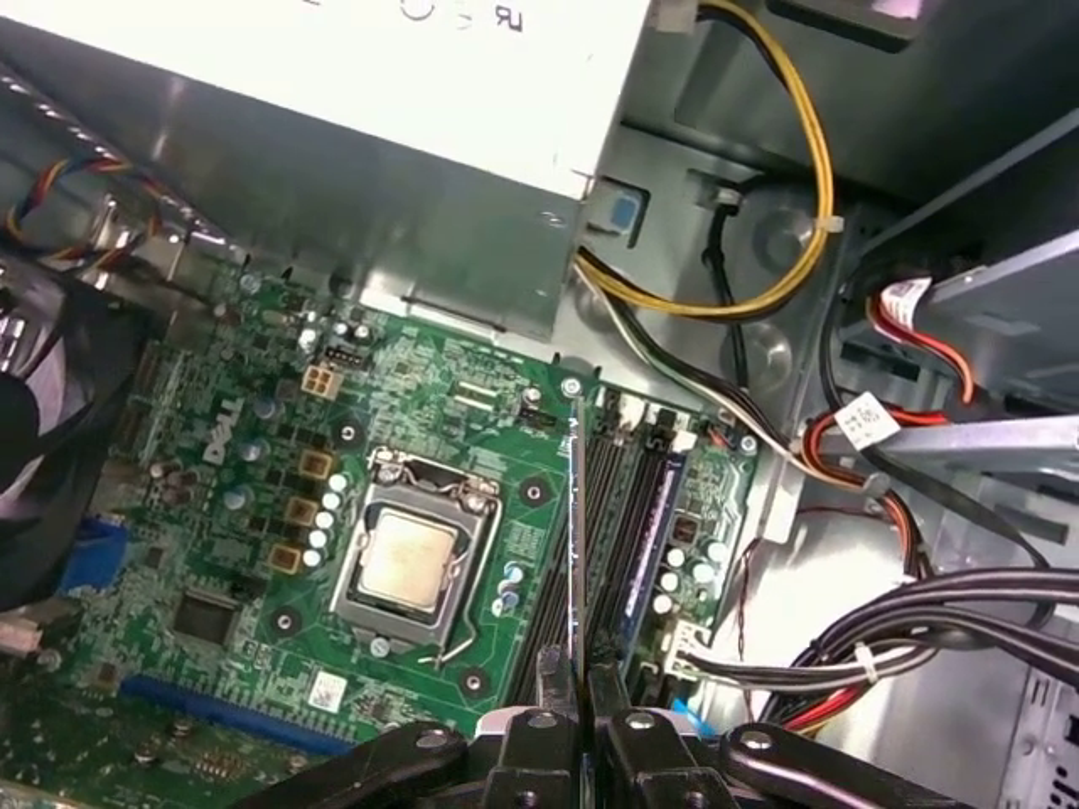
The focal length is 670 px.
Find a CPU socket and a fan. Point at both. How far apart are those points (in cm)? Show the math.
CPU socket: pixel (422, 543), depth ~ 24.9 cm
Fan: pixel (73, 341), depth ~ 18.9 cm
Difference in the image plane ~ 11.4 cm
Depth difference = 24.9 - 18.9 = 6.0 cm
Total distance = sqrt(difference in the image plane**2 + depth difference**2) = sqrt(11.4**2 + 6.0**2) = 12.9 cm
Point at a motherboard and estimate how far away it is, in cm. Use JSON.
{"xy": [334, 501], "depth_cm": 24.8}
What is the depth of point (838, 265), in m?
0.28
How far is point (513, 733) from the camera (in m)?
0.10
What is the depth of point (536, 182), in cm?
12.2
